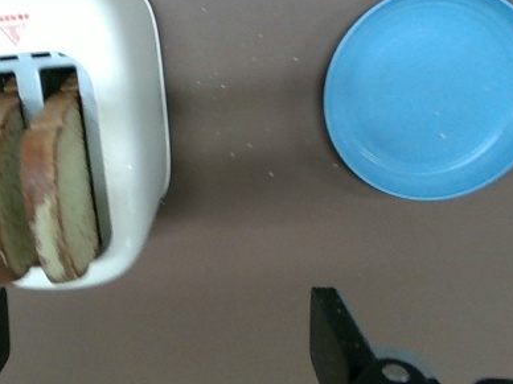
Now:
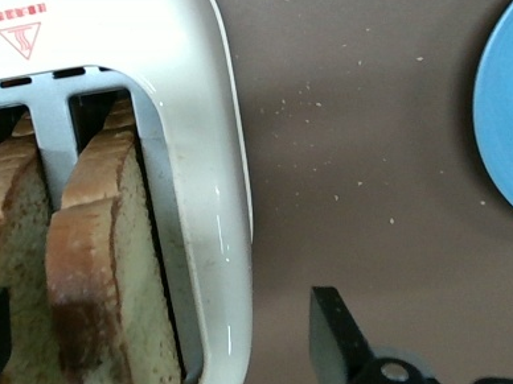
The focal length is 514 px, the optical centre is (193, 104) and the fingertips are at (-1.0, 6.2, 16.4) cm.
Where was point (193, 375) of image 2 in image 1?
[105, 244]
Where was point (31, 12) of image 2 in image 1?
[19, 18]
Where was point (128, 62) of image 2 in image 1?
[75, 52]
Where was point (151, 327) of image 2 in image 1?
[77, 202]
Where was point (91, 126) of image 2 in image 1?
[54, 87]
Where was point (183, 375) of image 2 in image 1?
[99, 243]
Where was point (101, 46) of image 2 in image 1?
[60, 41]
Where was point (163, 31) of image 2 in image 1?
[97, 35]
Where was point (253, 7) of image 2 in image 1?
[179, 13]
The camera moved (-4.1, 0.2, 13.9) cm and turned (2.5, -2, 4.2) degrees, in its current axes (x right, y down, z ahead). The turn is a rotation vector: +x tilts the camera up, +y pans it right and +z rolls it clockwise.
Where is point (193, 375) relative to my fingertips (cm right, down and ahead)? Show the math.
In image 1: (105, 244)
Lens distortion: small
Corrected for the turn = (105, 244) rotated by (-2.5, 2, -4.2) degrees = (134, 273)
Disparity in y = 273 - 375 = -102 px
Pixels from centre = 273 - 104 = 169 px
Depth = (focal length * move down - pixels from centre * move ahead) / disparity = (514 * 0.2 - 169 * 13.9) / (-102) = (102.8 - 2349.1) / (-102) = -2246.3 / (-102) = 22.0 cm
Right of the camera = (x - centre x) * depth / focal length = (193 - 193) * 22.0 / 514 = 0.0 cm
Down from the camera = (y - centre y) * depth / focal length = (375 - 104) * 22.0 / 514 = 11.6 cm
Offset = (right, down, depth) - fingertips = (0.0, 11.6, 22.0) - (-1.0, 6.2, 16.4) = (1.0, 5.4, 5.6) cm
If I closed now, would that point be between the fingertips? no
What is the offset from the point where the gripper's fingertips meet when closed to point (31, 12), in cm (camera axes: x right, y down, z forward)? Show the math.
In image 1: (19, 18)
Lens distortion: small
Corrected for the turn = (19, 18) rotated by (-2.5, 2, -4.2) degrees = (35, 54)
Disparity in y = 54 - 12 = 42 px
Pixels from centre = 54 - 104 = -50 px
Depth = (focal length * move down - pixels from centre * move ahead) / disparity = (514 * 0.2 - (-50) * 13.9) / 42 = (102.8 - (-695)) / 42 = 797.8 / 42 = 19.0 cm
Right of the camera = (x - centre x) * depth / focal length = (31 - 193) * 19.0 / 514 = -6.0 cm
Down from the camera = (y - centre y) * depth / focal length = (12 - 104) * 19.0 / 514 = -3.4 cm
Offset = (right, down, depth) - fingertips = (-6.0, -3.4, 19.0) - (-1.0, 6.2, 16.4) = (-5.0, -9.6, 2.6) cm
If I closed now, would that point be between the fingertips? no
